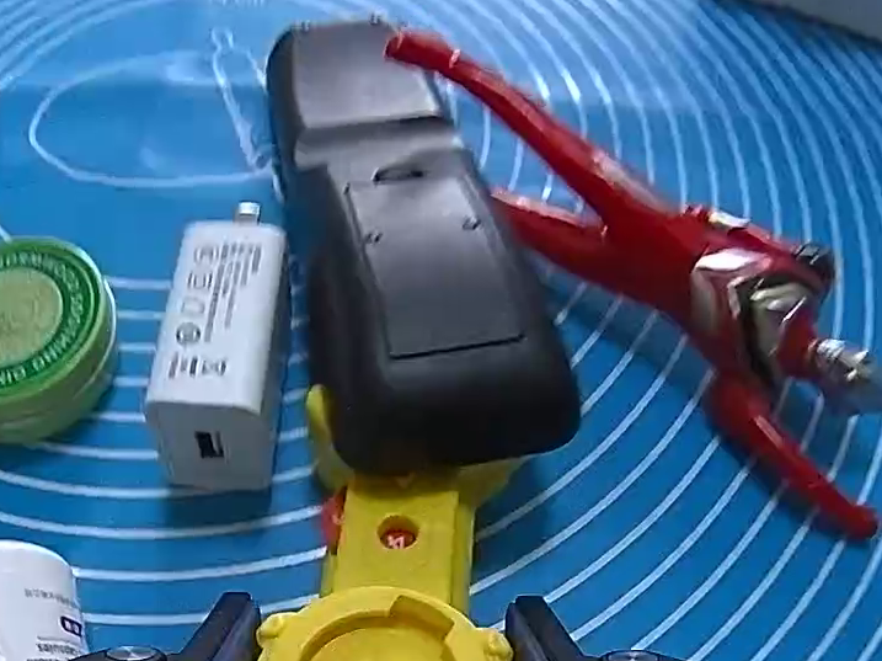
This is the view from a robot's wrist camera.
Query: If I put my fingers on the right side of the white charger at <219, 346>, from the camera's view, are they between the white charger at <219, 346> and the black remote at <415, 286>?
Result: yes
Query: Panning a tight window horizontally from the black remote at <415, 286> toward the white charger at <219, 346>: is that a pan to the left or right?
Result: left
